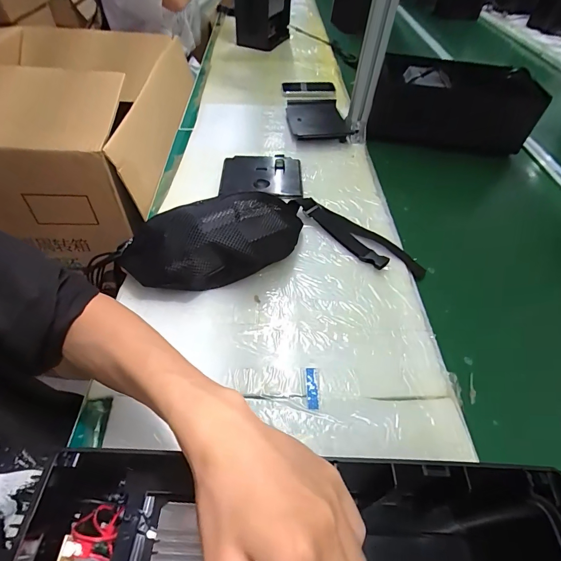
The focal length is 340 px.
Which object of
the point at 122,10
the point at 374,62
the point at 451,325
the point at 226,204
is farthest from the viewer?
the point at 451,325

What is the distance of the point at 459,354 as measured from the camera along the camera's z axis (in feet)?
4.311

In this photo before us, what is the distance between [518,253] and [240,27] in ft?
3.598

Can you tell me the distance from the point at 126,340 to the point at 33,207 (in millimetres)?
457

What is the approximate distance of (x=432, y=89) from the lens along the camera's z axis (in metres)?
0.713

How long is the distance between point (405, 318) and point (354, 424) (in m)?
0.167

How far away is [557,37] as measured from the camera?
1.472 meters

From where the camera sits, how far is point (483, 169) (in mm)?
863

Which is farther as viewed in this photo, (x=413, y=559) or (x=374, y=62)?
(x=374, y=62)

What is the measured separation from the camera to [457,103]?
0.743 metres

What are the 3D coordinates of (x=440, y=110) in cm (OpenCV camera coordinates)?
(34.9, -37.1, 75.0)

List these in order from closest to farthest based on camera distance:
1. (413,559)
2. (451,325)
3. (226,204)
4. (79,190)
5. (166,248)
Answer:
1. (413,559)
2. (166,248)
3. (226,204)
4. (79,190)
5. (451,325)

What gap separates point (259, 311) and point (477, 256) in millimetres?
907

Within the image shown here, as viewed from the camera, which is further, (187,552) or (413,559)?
(413,559)

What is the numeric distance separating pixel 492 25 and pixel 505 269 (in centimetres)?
118.4

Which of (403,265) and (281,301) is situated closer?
(281,301)

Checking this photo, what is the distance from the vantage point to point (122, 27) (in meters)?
1.002

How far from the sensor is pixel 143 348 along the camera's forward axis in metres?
0.273

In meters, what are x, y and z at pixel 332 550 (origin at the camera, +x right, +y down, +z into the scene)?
(0.027, 0.138, 0.176)

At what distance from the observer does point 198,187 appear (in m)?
0.663

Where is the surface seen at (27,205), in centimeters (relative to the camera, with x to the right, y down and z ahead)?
(-42.8, -12.7, 58.1)

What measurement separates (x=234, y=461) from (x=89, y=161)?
520 millimetres

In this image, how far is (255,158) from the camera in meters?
0.709
